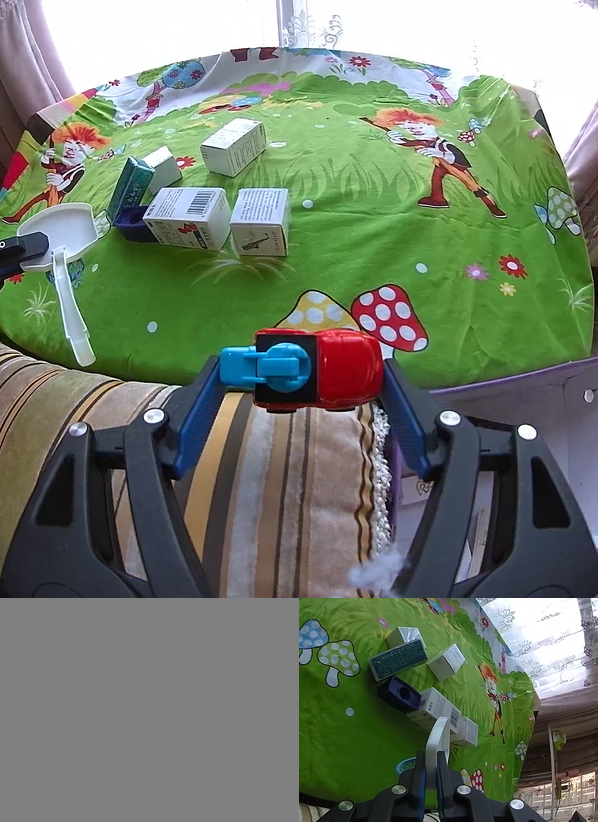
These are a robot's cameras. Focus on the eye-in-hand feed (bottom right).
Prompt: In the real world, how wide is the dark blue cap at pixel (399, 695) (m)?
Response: 0.036 m.

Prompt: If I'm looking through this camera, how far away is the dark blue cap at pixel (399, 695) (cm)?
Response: 20.9 cm.

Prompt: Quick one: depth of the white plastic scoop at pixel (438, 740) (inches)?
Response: 4.3 in.

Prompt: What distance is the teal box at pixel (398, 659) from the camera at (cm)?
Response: 19.8 cm.

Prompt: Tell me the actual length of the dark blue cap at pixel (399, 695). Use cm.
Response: 5.6 cm.

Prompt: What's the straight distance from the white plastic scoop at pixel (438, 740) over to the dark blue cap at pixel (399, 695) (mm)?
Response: 115 mm.

